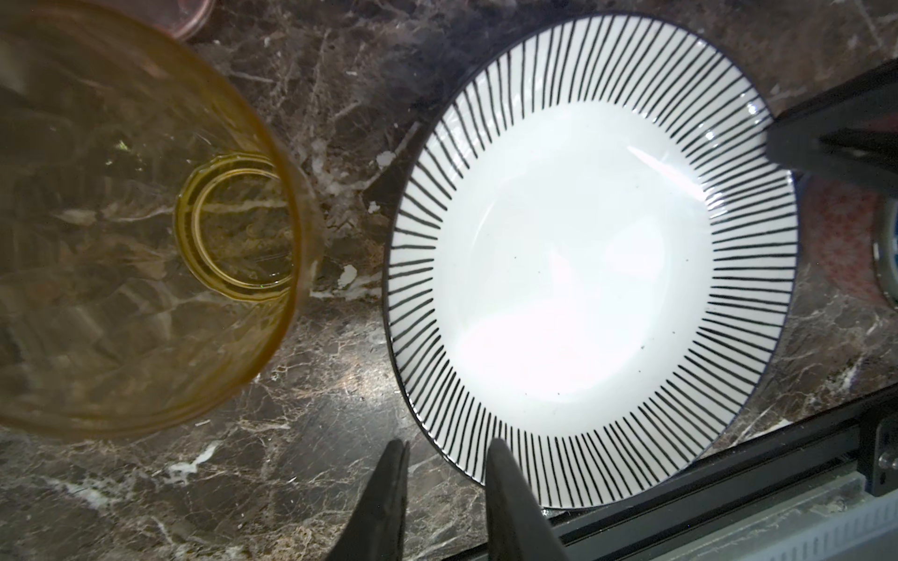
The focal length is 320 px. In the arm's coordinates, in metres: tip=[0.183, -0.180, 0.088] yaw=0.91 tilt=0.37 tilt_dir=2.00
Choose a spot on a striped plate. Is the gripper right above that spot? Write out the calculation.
Striped plate: pixel (590, 273)
Spot straight below the gripper: (423, 389)
Error right in the picture: about 0.092 m
Error up in the picture: about 0.043 m
Picture right, in the arm's axes = (cos(yaw), sin(yaw)) = (cos(0.91), sin(0.91)) = (0.614, 0.790)
Picture up, in the arm's axes = (-sin(yaw), cos(yaw)) = (-0.790, 0.614)
Move = error right * picture right + error up * picture up = 0.092 * (0.614, 0.790) + 0.043 * (-0.790, 0.614) = (0.023, 0.099) m
Goal = tip + move = (0.183, -0.180) + (0.023, 0.099) = (0.206, -0.081) m
Length of the move = sqrt(0.023^2 + 0.099^2) = 0.102 m
Lined up (within 0.02 m)? 0.102 >= 0.02, so no
